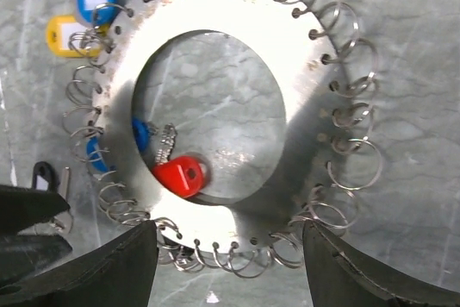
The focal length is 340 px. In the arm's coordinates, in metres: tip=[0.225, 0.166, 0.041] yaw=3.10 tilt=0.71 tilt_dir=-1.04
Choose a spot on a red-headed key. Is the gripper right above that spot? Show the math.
Red-headed key: pixel (181, 175)
Going straight down, the gripper lands at: (257, 205)
Offset right in the image ≈ -0.042 m
Offset up in the image ≈ 0.013 m
Image right, in the arm's axes = (cos(yaw), sin(yaw)) = (cos(3.10), sin(3.10)) = (-0.999, 0.042)
Image up, in the arm's axes = (-sin(yaw), cos(yaw)) = (-0.042, -0.999)
Move = offset right × image right + offset up × image up = -0.042 × (-0.999, 0.042) + 0.013 × (-0.042, -0.999) = (0.041, -0.015) m
New position = tip + move = (0.225, 0.166) + (0.041, -0.015) = (0.266, 0.151) m
Length of the move = √(0.041² + (-0.015)²) = 0.044 m
Lined up (within 0.02 m)? 0.044 ≥ 0.02, so no
